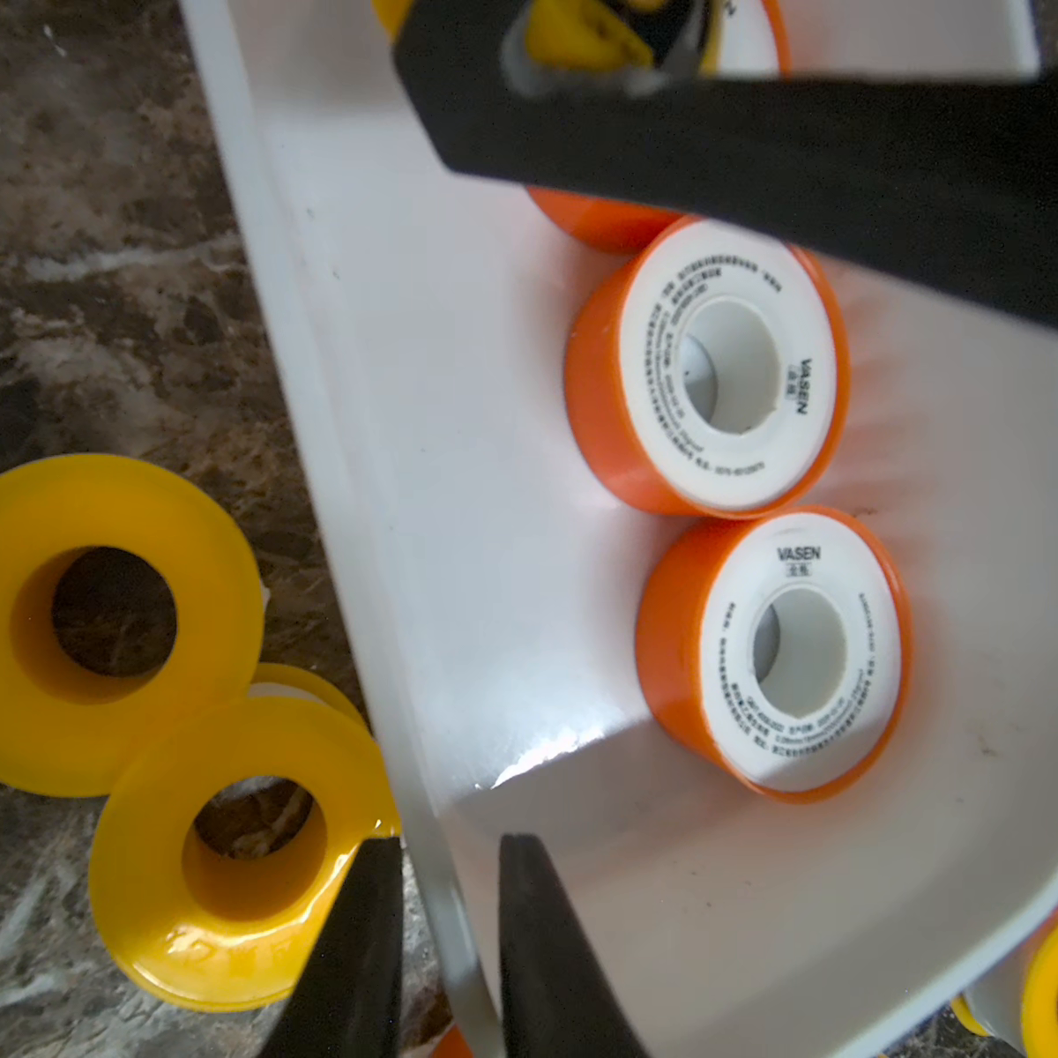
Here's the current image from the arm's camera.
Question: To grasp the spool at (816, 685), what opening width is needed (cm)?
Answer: About 7.6 centimetres.

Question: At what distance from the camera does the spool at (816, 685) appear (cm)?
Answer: The depth is 16.1 centimetres.

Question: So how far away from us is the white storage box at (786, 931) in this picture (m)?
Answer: It's about 0.130 metres away.

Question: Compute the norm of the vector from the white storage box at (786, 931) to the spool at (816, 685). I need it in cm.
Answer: About 5.9 centimetres, straight-line.

